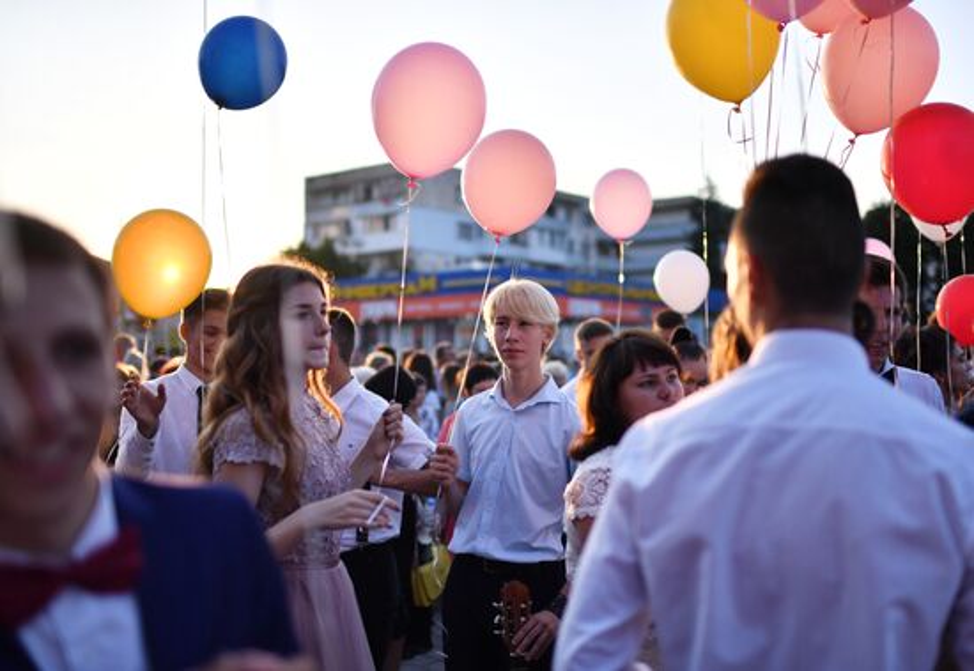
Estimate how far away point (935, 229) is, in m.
6.211
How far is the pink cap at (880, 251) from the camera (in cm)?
534.8
